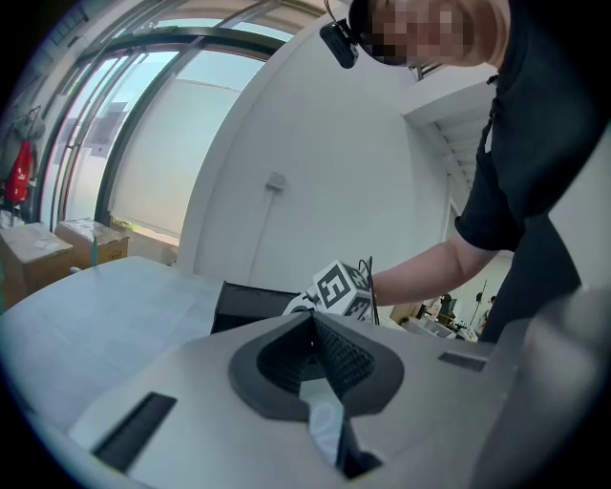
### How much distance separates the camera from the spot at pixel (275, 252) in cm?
Around 75.7 cm.

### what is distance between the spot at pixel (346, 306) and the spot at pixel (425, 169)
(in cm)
Around 174.0 cm.

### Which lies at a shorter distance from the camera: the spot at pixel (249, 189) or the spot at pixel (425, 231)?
The spot at pixel (249, 189).

